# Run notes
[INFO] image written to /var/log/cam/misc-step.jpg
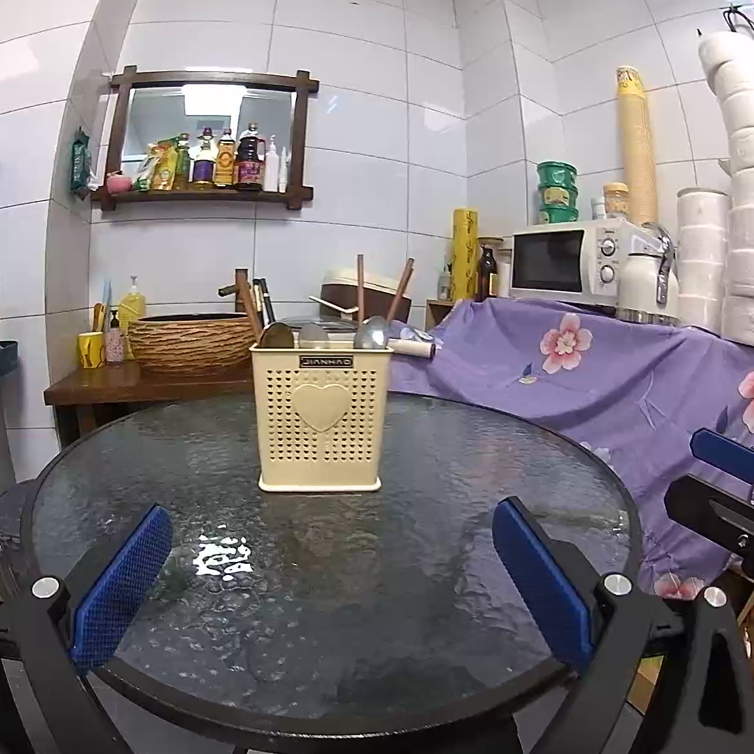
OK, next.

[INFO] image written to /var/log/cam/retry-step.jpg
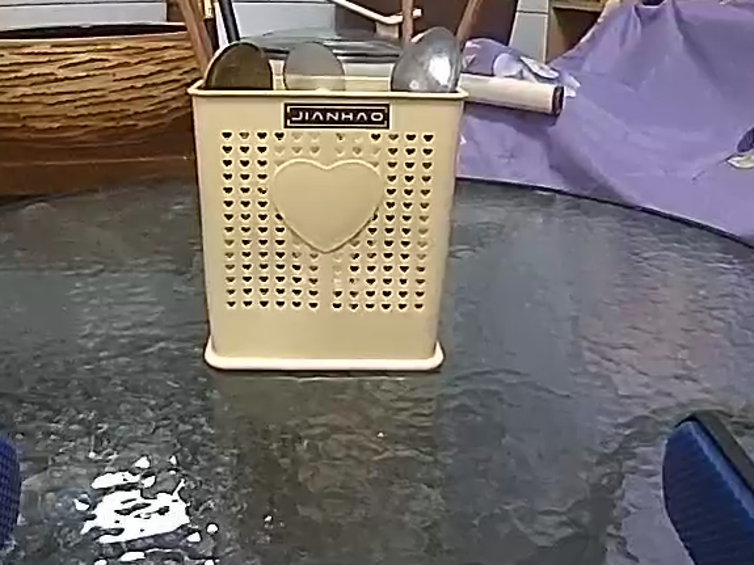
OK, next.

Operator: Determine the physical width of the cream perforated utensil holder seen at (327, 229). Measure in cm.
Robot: 13.1 cm
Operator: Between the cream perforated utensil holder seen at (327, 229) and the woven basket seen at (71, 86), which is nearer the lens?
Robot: The cream perforated utensil holder
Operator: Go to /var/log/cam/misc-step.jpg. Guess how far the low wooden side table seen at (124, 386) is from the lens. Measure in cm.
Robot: 87.3 cm
